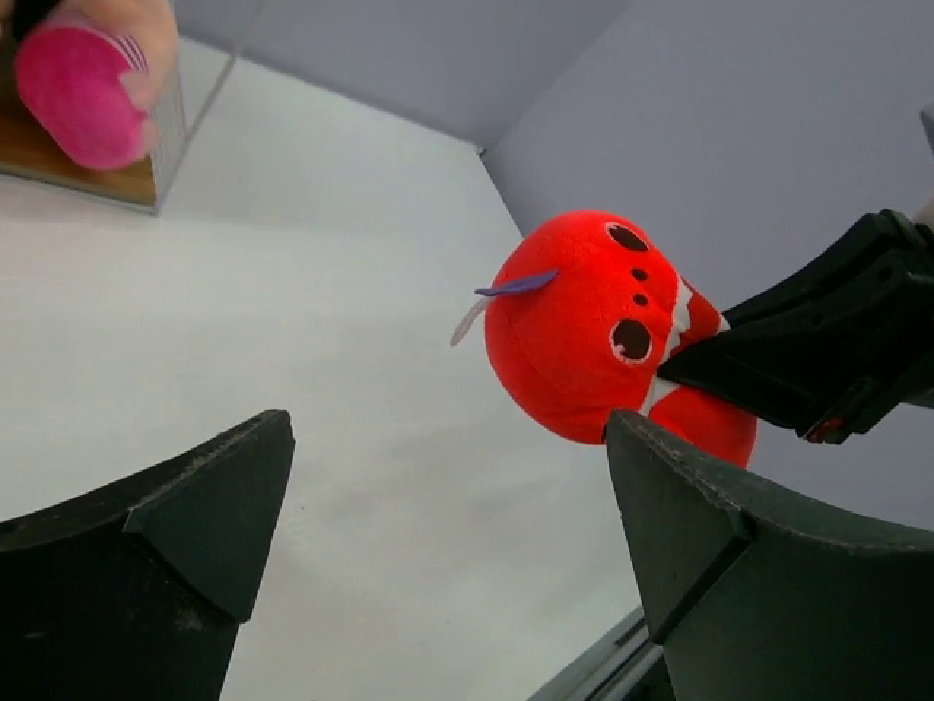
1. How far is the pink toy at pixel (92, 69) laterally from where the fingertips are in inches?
It's 8.5in to the left.
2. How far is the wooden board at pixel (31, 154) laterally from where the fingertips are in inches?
It's 11.6in to the left.
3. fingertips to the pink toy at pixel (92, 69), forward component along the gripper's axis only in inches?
About 10.3in, forward only.
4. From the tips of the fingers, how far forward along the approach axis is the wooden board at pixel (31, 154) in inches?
Around 10.7in forward.
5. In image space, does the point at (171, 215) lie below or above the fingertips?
In the image, the point at (171, 215) is above the fingertips.
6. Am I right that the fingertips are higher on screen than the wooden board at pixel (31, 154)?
No.
